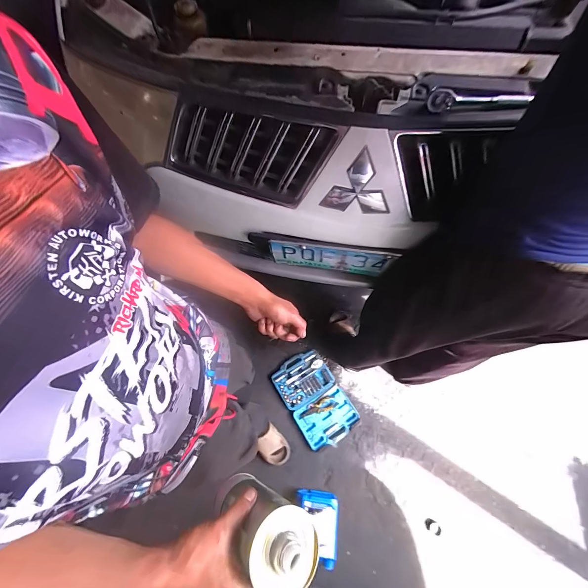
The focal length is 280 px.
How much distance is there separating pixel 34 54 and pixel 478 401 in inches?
66.04

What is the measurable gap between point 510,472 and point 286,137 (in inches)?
59.06

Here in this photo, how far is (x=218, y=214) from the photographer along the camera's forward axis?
691 millimetres

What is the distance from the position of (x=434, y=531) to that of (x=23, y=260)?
142.1 cm

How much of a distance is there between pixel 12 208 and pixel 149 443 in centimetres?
25.1

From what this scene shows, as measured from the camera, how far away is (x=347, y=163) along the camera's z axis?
1.819 ft

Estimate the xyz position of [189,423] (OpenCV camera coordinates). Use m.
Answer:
(-0.140, 0.173, 0.368)

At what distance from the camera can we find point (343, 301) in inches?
56.94

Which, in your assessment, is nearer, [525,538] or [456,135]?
[456,135]

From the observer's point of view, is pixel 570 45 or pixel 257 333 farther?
pixel 257 333

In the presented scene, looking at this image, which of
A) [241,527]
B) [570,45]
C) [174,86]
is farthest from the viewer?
[174,86]

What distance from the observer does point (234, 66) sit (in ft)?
1.896

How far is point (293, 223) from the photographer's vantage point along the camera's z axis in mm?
661

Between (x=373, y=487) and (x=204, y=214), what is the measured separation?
118.7 centimetres

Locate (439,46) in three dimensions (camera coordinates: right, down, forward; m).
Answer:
(0.288, -0.490, 0.545)

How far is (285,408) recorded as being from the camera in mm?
1237

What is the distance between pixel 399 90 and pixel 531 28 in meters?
0.271

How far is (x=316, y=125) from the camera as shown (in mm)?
538

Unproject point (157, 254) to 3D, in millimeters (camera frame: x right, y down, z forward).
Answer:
(-202, -59, 407)

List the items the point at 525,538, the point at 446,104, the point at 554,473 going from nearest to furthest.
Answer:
1. the point at 446,104
2. the point at 525,538
3. the point at 554,473

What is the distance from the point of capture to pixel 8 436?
167 mm

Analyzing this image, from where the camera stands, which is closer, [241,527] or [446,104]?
[241,527]

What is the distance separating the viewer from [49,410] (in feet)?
0.611
